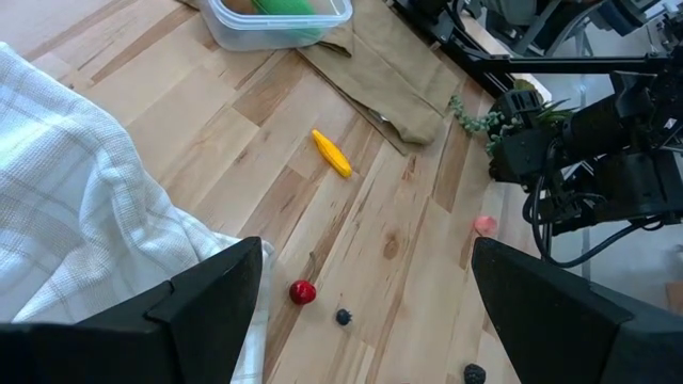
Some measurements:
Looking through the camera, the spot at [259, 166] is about 36 cm away.
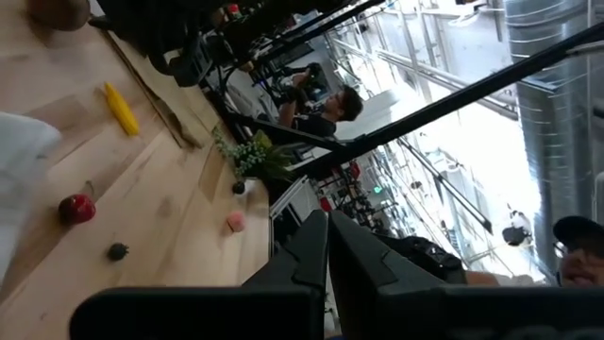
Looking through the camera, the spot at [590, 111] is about 222 cm away.
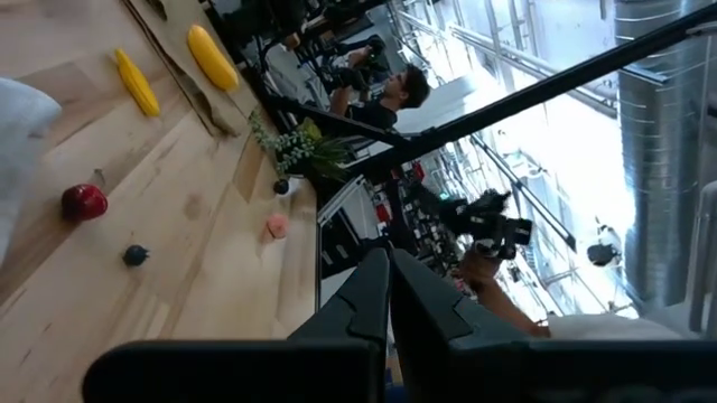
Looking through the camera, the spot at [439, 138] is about 77 cm away.
